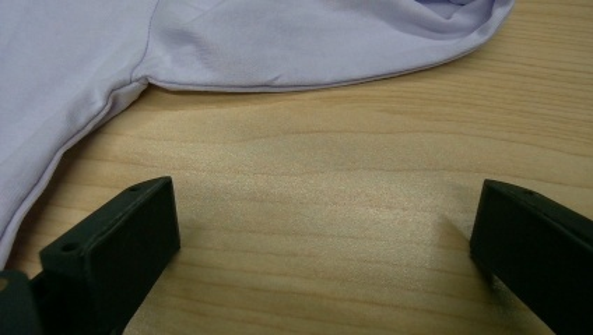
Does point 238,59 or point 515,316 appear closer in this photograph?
point 515,316

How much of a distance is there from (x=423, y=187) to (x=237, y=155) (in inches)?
2.75

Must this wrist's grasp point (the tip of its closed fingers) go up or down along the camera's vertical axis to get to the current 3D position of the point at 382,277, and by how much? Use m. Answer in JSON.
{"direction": "down", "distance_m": 0.026}

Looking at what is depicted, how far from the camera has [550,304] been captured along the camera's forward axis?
0.06m

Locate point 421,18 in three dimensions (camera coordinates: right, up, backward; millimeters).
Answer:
(59, 70, -141)

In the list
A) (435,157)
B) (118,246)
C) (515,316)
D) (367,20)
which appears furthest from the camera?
(367,20)

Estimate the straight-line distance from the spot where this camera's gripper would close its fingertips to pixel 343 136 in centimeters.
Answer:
2.4

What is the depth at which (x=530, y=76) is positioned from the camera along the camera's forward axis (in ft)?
0.44

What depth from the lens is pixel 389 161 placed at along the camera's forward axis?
0.377 ft

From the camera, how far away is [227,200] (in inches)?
4.26

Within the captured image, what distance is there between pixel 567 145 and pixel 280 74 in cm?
11.7

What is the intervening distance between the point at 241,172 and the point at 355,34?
0.274 ft

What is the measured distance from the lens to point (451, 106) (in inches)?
4.99

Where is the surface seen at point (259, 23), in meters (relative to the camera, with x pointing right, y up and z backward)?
(-0.017, 0.068, -0.140)

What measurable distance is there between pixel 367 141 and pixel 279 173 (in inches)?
1.45

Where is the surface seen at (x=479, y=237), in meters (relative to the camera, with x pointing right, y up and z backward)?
(0.051, -0.019, -0.084)

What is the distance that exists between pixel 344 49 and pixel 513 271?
0.10 metres

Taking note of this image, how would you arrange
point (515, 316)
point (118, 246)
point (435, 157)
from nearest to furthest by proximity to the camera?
point (118, 246) → point (515, 316) → point (435, 157)

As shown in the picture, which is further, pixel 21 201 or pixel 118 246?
pixel 21 201

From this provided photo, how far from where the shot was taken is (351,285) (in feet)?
0.31

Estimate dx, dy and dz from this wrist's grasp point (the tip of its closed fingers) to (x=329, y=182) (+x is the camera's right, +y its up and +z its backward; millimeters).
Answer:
(3, 3, 1)

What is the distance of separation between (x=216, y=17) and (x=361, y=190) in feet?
0.33

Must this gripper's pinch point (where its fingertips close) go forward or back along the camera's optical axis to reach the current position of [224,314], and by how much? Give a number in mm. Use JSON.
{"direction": "back", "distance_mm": 21}

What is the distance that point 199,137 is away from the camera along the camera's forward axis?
0.393 ft

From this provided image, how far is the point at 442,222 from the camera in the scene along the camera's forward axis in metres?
0.10

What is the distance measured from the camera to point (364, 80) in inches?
5.14
